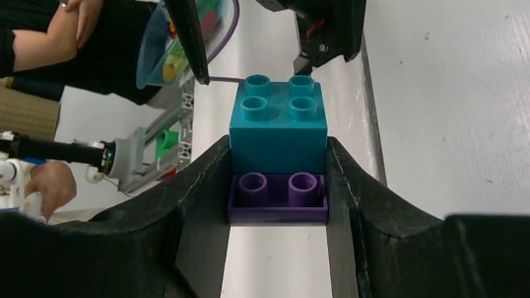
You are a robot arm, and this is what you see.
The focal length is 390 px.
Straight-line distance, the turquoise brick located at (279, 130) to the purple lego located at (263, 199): 2.2 centimeters.
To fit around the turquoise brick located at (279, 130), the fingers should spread 3.0 centimeters.
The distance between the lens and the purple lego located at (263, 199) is 12.1 centimeters.
